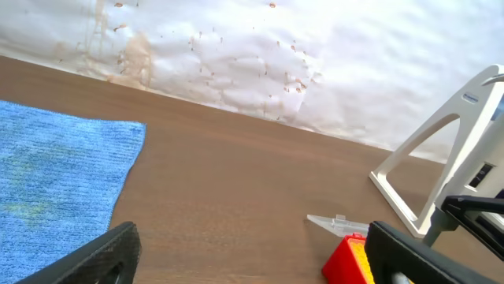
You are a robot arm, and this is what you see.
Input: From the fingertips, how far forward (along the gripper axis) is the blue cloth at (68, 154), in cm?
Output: 20.4 centimeters
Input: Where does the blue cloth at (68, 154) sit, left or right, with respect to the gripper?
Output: Left
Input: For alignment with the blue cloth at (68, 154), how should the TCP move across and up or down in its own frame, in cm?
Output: Left by 24.7 centimeters, down by 8.7 centimeters
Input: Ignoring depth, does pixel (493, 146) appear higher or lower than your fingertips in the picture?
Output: Higher
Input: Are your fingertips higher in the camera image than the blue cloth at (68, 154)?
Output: No
